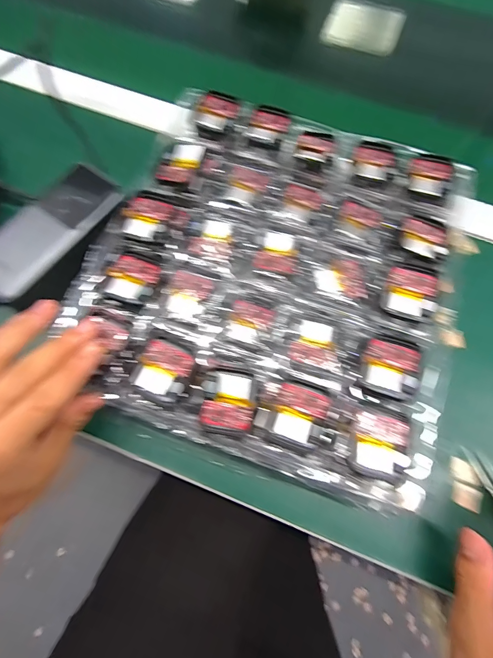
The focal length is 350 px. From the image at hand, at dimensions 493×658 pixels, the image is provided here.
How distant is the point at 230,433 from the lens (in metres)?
0.229

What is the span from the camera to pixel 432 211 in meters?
0.282

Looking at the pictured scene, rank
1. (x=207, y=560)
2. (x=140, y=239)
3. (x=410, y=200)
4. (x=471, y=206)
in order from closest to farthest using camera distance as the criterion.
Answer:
(x=140, y=239)
(x=410, y=200)
(x=207, y=560)
(x=471, y=206)

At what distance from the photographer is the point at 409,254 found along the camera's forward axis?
26.5 cm

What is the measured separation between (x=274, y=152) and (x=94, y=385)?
240 millimetres

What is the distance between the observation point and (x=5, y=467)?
0.689 ft

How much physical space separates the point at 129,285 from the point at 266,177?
150 mm

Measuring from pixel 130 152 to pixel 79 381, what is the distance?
0.807ft

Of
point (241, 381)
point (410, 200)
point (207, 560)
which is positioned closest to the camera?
point (241, 381)

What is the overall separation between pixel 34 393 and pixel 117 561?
0.824ft

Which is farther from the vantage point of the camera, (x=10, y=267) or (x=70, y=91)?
(x=70, y=91)

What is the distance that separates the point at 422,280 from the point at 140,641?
1.234ft

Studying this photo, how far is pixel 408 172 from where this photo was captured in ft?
0.947

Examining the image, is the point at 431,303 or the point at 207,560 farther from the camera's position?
the point at 207,560

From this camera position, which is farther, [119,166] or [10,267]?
[119,166]

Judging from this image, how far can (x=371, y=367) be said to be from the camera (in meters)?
0.235

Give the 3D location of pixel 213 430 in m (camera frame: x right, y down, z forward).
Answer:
(-0.022, 0.067, 0.229)

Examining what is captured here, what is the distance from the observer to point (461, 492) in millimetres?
263

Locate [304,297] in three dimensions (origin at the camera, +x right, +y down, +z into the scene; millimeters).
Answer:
(44, -24, 264)

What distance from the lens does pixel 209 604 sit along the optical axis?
0.316 m

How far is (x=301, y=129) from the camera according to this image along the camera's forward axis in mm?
307

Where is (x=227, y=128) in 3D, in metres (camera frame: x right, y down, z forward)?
(-0.016, -0.174, 0.302)

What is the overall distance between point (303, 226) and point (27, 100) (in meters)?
0.284
